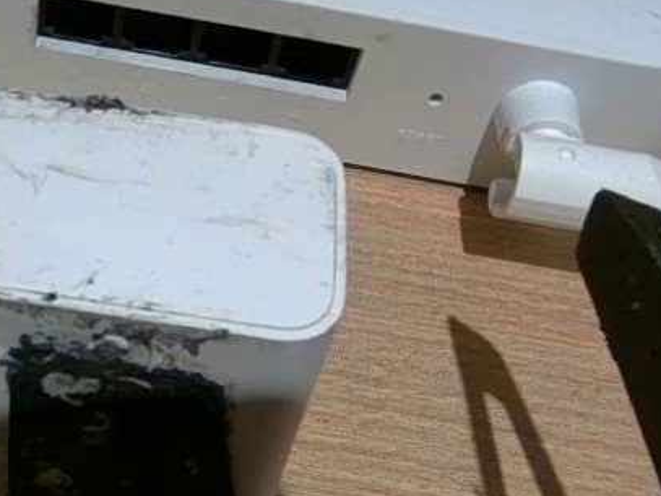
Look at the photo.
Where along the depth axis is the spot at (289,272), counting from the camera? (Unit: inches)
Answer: It's 3.7 in away.
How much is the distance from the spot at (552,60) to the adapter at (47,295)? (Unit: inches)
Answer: They're about 4.6 in apart.
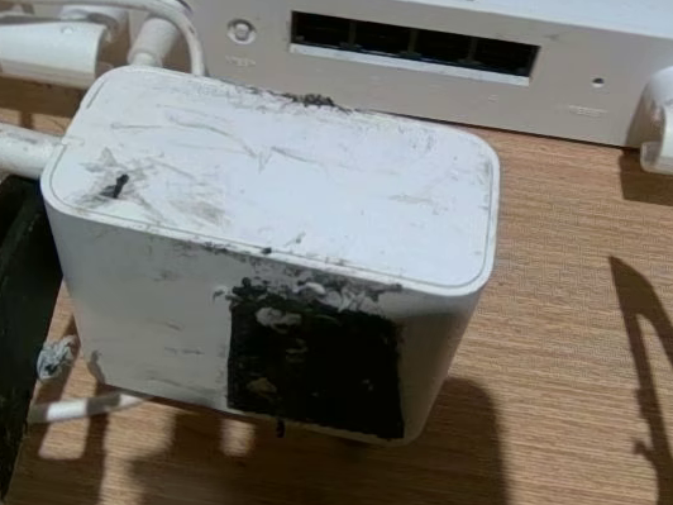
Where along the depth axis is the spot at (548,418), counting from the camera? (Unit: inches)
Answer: It's 6.1 in away.
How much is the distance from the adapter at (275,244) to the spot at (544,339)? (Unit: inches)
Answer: They're about 3.7 in apart.
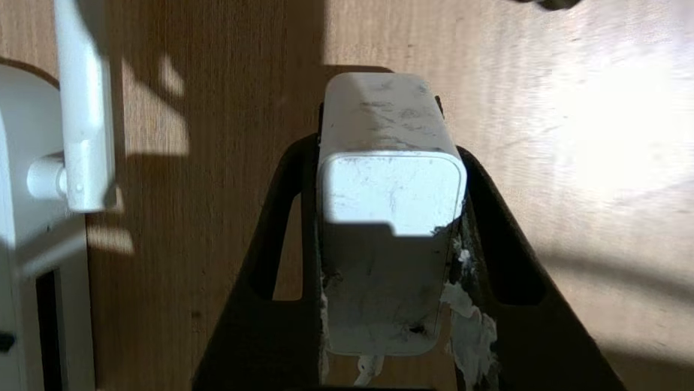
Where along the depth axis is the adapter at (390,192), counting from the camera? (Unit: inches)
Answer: It's 3.8 in away.
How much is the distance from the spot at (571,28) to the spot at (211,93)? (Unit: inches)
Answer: They're about 5.0 in apart.
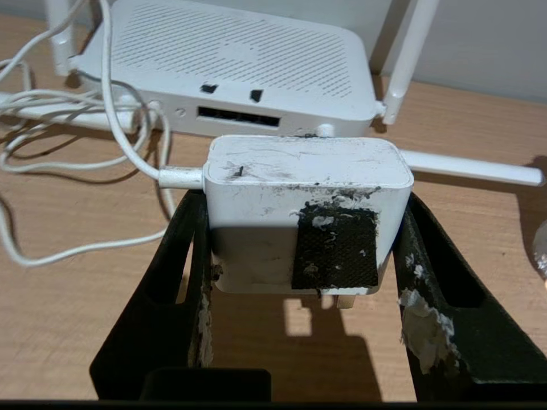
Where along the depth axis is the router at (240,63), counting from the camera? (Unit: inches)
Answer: It's 10.0 in away.
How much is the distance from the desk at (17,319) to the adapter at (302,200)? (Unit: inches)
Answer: They're about 6.5 in apart.
